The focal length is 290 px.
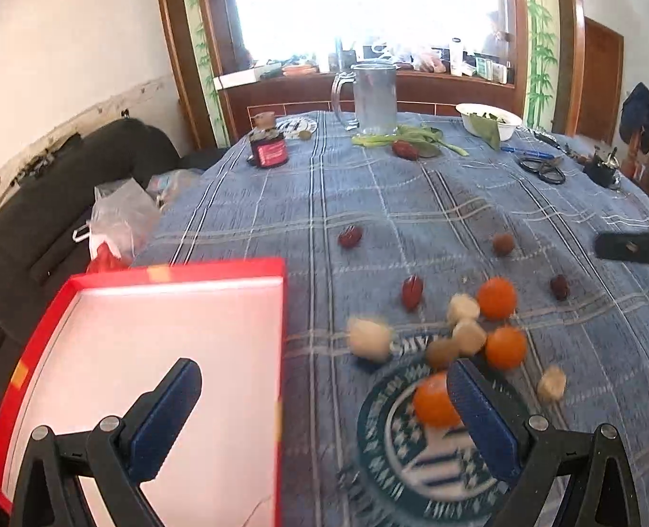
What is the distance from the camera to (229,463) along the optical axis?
0.457ft

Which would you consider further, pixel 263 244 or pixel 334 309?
pixel 263 244

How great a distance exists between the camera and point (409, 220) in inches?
12.41

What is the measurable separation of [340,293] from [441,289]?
8.7cm

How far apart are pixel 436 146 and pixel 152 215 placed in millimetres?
702

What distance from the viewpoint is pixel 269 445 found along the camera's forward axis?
15.0 centimetres

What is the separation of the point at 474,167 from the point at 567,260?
23.8cm

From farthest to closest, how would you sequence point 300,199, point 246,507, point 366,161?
point 366,161 → point 300,199 → point 246,507

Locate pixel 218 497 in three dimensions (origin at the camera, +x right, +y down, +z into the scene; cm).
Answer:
(-6.1, 13.4, 12.2)

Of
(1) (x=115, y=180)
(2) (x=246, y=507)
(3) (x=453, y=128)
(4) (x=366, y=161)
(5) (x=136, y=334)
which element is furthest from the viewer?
(1) (x=115, y=180)

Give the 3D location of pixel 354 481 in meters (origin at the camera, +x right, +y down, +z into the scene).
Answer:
(0.017, 0.122, 0.132)

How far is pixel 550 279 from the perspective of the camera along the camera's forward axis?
222mm

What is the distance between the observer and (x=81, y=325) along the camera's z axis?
22.3cm

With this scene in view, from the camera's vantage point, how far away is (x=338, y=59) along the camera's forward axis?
98.5cm

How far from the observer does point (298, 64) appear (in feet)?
3.396

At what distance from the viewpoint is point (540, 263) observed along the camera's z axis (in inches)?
9.42

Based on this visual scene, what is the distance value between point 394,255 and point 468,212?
0.115 m

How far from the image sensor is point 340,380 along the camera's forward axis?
0.609 ft

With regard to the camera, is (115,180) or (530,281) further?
(115,180)

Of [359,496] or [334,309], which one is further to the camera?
[334,309]

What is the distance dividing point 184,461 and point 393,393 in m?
0.142

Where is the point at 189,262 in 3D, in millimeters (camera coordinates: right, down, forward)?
(-149, -3, 300)

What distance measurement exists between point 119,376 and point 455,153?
0.556m
